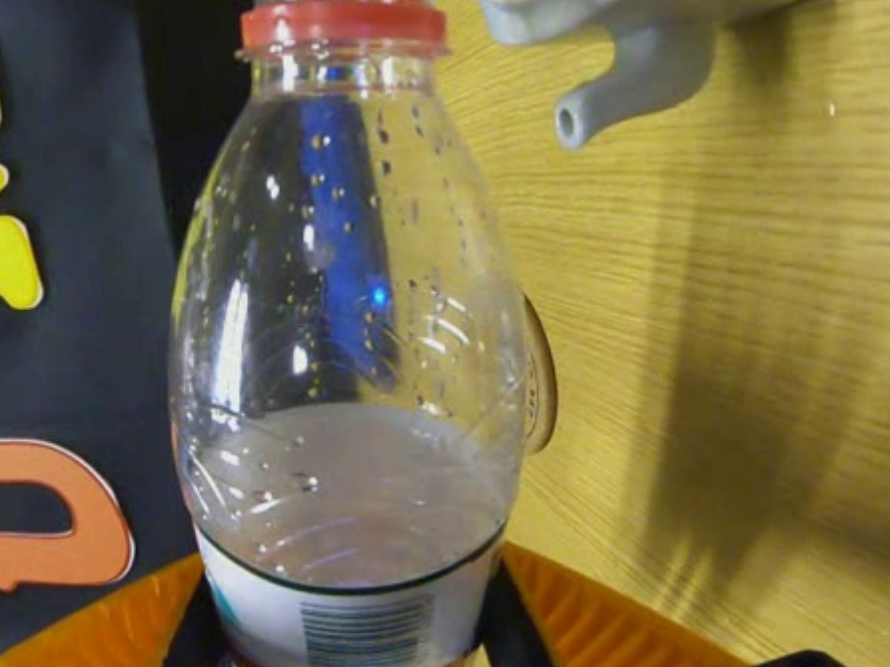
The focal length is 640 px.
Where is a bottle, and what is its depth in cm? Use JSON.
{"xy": [348, 380], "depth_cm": 8.5}
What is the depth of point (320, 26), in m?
0.083
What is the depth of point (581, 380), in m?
0.245
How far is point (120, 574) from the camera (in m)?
0.703
